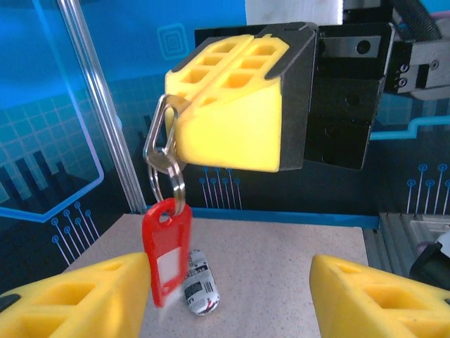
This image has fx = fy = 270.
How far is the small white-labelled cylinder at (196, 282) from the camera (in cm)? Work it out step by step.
True size ~ 6.3 cm
Edge pixels: (182, 287), (213, 277)
Apparent size = sqrt((213 - 182)**2 + (287 - 277)**2) = 33 px
Distance from the camera = focal length * true size / apparent size = 270 * 6.3 / 33 = 51.5 cm
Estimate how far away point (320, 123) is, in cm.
13.9
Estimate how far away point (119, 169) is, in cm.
85.7
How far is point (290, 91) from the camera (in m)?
0.096
